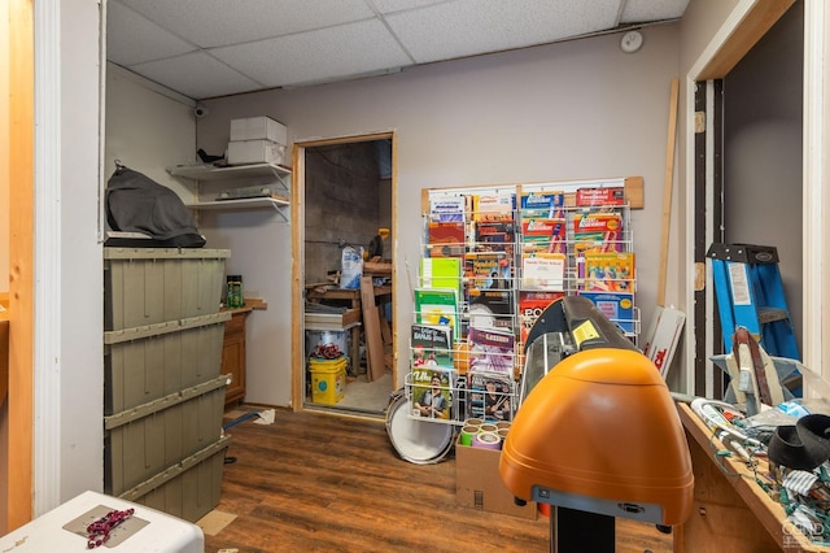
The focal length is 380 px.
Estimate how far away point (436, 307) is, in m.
2.424
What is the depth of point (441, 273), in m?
2.525
